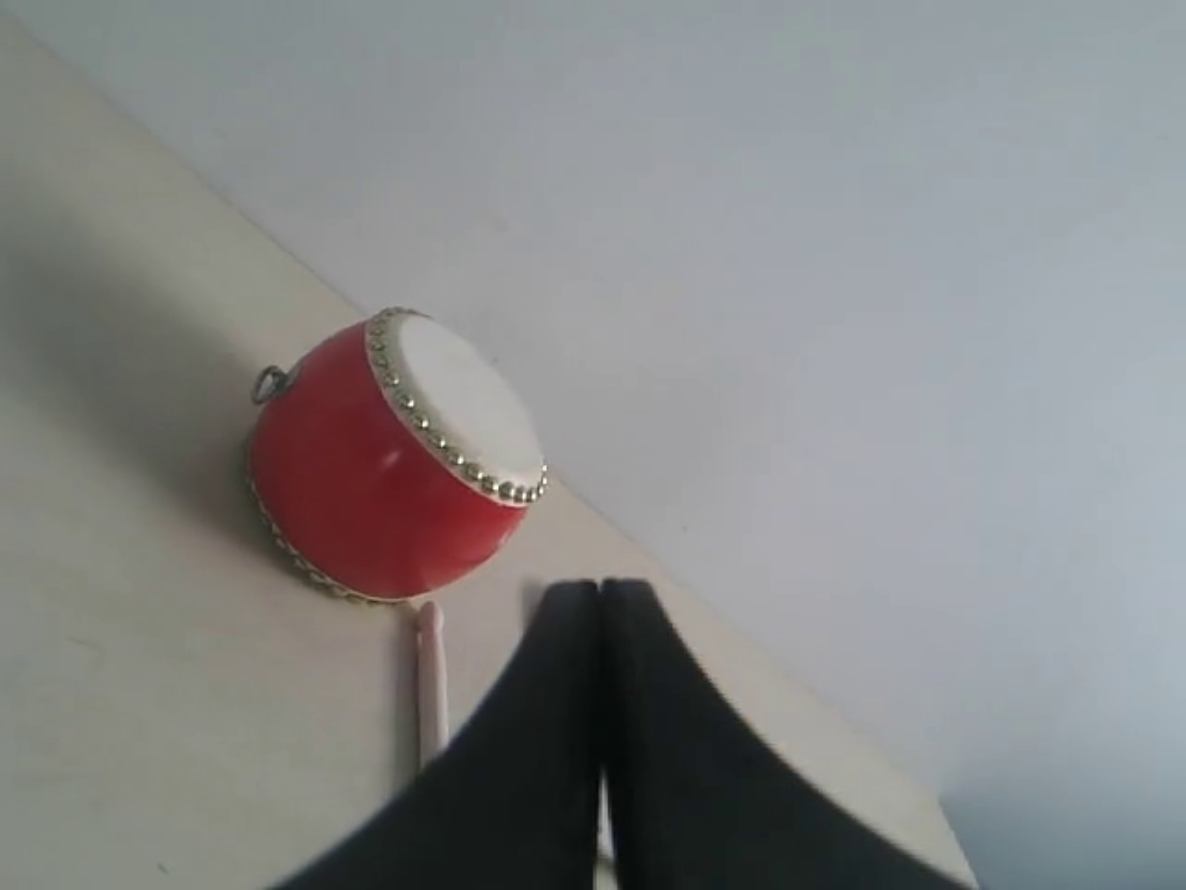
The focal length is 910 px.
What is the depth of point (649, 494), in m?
0.81
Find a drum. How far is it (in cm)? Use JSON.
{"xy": [380, 466], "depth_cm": 40.3}
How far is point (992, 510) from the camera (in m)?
0.86
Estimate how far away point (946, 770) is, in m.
1.06
